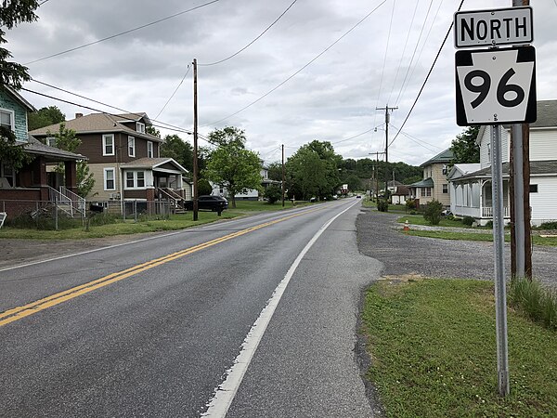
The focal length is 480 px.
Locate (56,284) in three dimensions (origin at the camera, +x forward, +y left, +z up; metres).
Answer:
(8.58, 4.00, -1.36)

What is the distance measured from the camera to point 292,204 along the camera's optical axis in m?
72.8

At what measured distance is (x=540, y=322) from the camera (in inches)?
233

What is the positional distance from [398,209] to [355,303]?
170 ft

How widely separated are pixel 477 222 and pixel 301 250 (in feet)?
63.2

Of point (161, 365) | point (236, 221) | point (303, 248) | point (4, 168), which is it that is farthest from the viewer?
point (236, 221)

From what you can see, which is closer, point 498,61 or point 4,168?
point 498,61

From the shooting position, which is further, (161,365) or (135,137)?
(135,137)

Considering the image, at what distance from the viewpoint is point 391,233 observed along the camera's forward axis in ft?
67.3

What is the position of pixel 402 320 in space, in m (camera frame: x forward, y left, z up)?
(6.16, -1.60, -1.45)

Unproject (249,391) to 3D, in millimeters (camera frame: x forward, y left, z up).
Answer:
(4062, 249, -1556)

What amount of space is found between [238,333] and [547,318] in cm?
379

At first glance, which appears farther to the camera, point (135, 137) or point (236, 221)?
point (135, 137)

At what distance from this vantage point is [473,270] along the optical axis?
1030 centimetres

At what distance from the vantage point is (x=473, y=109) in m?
3.92

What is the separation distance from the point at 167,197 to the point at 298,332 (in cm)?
3695

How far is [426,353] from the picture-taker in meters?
4.85

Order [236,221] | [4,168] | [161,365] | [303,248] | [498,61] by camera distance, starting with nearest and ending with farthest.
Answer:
1. [498,61]
2. [161,365]
3. [303,248]
4. [4,168]
5. [236,221]

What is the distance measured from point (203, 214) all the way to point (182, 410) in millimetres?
36044

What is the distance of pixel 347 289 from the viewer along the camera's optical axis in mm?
8422

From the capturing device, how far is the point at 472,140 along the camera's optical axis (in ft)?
166

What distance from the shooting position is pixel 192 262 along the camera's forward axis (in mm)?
11273

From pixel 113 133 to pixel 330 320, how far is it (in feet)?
116
